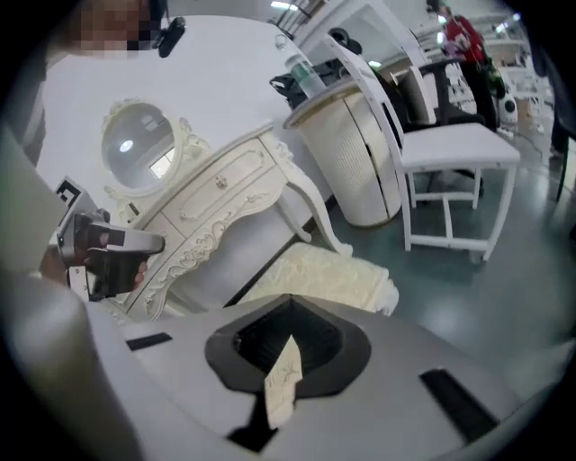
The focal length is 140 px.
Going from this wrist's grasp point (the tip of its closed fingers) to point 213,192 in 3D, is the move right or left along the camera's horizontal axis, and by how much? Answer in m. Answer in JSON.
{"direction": "left", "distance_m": 0.233}

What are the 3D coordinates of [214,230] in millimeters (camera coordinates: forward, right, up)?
(408, -244, -3)

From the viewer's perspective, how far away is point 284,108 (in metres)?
0.845

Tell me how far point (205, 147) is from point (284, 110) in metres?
0.664

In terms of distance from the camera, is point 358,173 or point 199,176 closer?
point 199,176

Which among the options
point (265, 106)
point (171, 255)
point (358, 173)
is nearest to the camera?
point (171, 255)

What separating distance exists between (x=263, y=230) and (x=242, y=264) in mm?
285

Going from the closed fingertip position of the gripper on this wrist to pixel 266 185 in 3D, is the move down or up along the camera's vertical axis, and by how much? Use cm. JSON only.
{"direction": "up", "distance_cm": 20.7}

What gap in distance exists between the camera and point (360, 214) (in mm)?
775

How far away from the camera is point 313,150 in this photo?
26.24 inches

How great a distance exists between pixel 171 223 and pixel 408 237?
925 millimetres

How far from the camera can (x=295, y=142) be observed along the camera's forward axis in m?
0.937

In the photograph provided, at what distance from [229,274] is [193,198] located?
2.264 feet

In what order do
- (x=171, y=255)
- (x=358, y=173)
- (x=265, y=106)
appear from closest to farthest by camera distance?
(x=171, y=255)
(x=358, y=173)
(x=265, y=106)

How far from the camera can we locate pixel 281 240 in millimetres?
1051

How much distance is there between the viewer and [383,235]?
0.703 meters

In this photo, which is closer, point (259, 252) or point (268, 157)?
point (268, 157)

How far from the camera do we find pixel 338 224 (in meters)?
1.011

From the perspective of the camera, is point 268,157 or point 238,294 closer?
point 268,157

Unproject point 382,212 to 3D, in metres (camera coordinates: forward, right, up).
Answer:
(0.711, 0.540, 0.106)

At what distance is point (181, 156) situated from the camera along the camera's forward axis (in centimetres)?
57.9

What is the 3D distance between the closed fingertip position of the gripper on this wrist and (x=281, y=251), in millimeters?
963

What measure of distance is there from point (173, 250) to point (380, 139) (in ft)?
3.171

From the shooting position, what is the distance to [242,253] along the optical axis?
92.5cm

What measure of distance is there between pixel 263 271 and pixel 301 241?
15.19 inches

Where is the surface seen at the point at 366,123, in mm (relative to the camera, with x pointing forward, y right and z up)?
(480, 349, 485)

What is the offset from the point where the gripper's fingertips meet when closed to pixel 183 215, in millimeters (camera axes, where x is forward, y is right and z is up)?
(252, -325, 98)
